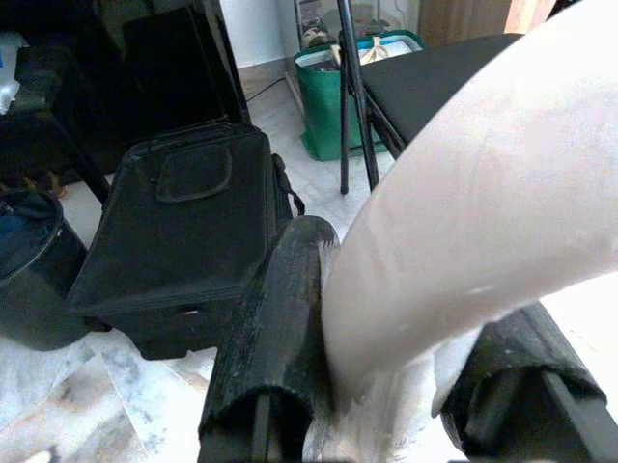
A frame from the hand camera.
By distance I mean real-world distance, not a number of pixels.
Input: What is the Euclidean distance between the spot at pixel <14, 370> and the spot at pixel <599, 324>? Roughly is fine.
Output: 1.27 metres
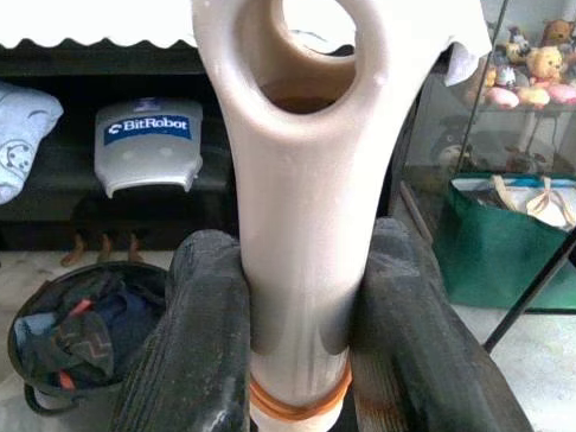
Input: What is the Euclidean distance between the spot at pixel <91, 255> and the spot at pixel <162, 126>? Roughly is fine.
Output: 0.61 metres
